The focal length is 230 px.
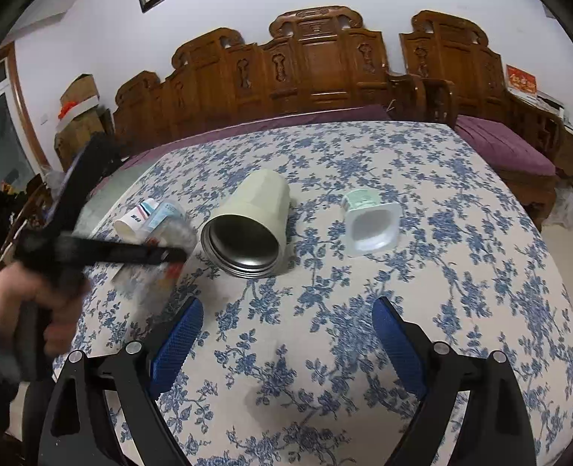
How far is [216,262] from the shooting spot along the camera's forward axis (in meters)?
0.25

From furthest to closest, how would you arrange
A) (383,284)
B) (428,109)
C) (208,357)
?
(428,109) → (383,284) → (208,357)

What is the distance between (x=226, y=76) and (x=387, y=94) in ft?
3.11

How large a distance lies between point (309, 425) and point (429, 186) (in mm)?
371

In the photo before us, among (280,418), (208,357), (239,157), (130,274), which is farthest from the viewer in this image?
(239,157)

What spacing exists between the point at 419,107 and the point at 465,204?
0.48m

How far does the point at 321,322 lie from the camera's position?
0.21 m

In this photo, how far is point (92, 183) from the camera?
0.423 ft

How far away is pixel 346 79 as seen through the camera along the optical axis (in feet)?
3.35

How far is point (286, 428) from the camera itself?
141mm

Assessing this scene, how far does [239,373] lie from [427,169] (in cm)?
43.4

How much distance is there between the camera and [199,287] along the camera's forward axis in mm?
272

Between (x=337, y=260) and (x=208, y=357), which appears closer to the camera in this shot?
(x=208, y=357)

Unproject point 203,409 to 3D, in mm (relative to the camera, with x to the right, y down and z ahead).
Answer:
(-78, 164, 160)

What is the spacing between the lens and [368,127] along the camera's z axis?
21.67 inches

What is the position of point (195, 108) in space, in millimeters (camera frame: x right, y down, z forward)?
(-608, -834, 1292)

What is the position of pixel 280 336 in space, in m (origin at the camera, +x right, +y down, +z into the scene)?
(-0.006, 0.100, 0.207)

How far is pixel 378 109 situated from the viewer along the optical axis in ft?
3.21

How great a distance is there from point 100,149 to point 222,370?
22.4 centimetres

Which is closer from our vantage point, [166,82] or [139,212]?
[139,212]

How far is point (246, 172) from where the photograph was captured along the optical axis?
473 millimetres

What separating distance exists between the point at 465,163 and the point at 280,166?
39.6 cm

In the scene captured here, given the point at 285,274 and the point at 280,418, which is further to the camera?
the point at 285,274
